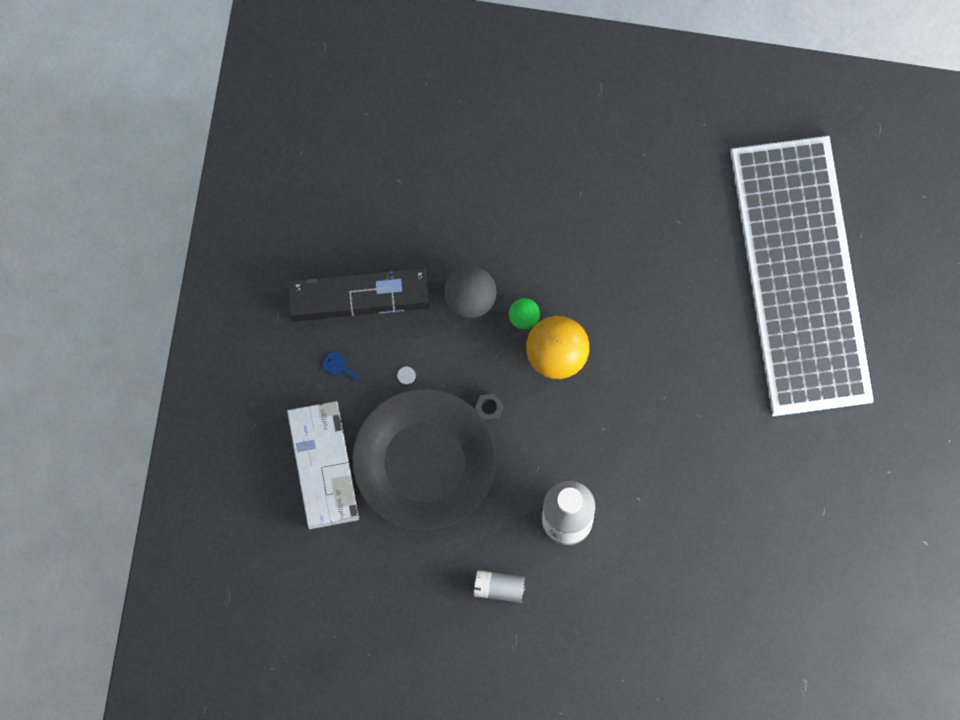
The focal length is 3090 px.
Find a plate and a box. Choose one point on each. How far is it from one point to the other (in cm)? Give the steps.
Plate: pixel (424, 459), depth: about 397.2 cm
Box: pixel (358, 294), depth: about 398.3 cm
Gap across the image: about 22.9 cm
Depth gap = 398.3 - 397.2 = 1.1 cm
Straight-line distance = sqrt(gap across the image^2 + depth gap^2) = sqrt(22.9^2 + 1.1^2) = 22.9 cm
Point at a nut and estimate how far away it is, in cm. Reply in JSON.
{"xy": [486, 399], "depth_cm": 397.7}
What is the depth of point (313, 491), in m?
3.937
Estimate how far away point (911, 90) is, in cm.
407.7
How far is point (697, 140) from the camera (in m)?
4.064
